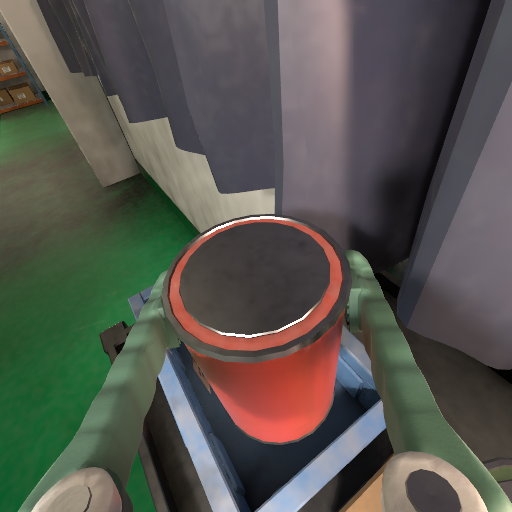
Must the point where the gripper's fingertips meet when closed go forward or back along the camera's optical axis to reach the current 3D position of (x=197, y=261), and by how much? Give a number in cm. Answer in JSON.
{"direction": "back", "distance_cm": 2.8}

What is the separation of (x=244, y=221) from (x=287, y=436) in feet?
0.470

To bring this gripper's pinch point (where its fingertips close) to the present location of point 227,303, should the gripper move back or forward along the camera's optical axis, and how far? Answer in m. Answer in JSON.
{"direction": "back", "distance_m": 0.050}

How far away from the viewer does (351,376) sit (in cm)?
32.0

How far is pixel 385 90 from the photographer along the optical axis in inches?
7.82

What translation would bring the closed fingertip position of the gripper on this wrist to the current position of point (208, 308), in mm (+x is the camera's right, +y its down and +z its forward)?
(-24, 5, -50)

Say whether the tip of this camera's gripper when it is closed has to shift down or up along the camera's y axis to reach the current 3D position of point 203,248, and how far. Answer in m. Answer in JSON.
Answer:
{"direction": "up", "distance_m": 0.022}

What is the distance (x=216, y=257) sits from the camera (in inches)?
5.84

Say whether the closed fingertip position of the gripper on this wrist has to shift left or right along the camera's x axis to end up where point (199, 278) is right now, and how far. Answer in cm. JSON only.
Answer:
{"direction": "left", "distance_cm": 3.1}

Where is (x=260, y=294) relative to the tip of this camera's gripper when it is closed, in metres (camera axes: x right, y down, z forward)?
(-0.001, -0.001, -0.049)

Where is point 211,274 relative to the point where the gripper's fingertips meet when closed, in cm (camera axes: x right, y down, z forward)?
(-2.5, -0.9, -3.6)

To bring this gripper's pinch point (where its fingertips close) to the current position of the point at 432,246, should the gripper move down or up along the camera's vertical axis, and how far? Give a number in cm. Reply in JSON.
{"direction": "up", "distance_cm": 2.4}

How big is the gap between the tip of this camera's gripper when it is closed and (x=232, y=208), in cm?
92.2

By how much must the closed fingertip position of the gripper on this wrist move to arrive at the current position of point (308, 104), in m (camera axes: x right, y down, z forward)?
(0.034, -0.125, 0.026)

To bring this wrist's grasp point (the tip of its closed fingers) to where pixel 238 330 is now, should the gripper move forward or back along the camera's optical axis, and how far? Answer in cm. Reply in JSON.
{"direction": "back", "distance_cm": 6.0}

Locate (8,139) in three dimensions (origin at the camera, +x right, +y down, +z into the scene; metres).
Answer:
(-3.484, -1.640, 4.014)

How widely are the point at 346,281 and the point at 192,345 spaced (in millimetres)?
71

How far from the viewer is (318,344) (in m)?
0.119

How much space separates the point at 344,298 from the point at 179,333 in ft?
0.233

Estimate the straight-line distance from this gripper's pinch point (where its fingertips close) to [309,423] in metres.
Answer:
0.096
